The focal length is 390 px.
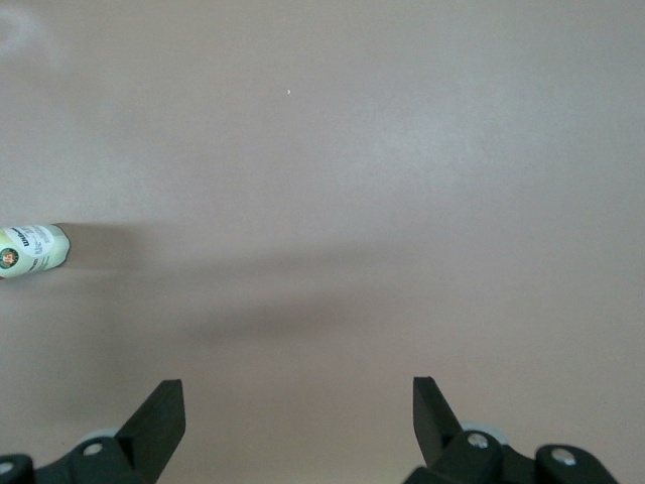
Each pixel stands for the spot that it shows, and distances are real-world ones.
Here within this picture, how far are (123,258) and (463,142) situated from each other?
55.1 cm

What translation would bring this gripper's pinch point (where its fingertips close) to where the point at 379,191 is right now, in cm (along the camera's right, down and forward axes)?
(9.1, -13.7, 40.8)

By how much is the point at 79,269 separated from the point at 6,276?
0.392ft

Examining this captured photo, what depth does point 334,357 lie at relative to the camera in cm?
61.0

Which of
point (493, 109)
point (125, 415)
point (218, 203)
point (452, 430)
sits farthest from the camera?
point (125, 415)

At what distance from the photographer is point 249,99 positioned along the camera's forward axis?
574mm

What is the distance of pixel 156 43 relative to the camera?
0.578 metres

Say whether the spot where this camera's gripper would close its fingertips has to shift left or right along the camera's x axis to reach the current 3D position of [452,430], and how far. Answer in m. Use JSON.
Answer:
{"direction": "right", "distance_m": 0.049}

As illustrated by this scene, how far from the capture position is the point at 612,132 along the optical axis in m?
0.530

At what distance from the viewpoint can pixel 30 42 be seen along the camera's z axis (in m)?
0.597

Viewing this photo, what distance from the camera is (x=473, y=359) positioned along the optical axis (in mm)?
588

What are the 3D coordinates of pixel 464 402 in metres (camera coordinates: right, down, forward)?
(0.215, 0.245, 0.597)

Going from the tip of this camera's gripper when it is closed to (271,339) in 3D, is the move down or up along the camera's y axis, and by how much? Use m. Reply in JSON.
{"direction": "down", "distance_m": 0.091}

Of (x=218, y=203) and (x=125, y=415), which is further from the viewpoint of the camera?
(x=125, y=415)

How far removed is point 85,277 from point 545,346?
0.730 meters

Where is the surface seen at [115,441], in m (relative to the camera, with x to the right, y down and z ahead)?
(-0.062, 0.058, 0.114)

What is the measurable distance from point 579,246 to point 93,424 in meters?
0.833

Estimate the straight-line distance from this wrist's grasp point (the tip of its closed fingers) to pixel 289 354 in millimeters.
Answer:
469

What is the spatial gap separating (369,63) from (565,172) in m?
0.317

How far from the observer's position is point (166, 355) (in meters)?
0.637

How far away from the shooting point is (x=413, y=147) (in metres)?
0.559

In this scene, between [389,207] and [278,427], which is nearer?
[389,207]

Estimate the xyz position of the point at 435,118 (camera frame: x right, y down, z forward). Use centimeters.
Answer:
(15.7, -17.7, 55.1)

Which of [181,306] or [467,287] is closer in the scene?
[467,287]

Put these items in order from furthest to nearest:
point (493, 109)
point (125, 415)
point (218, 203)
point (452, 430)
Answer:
point (125, 415) > point (218, 203) > point (493, 109) > point (452, 430)

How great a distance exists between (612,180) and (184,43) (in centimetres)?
64.4

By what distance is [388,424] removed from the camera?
614 mm
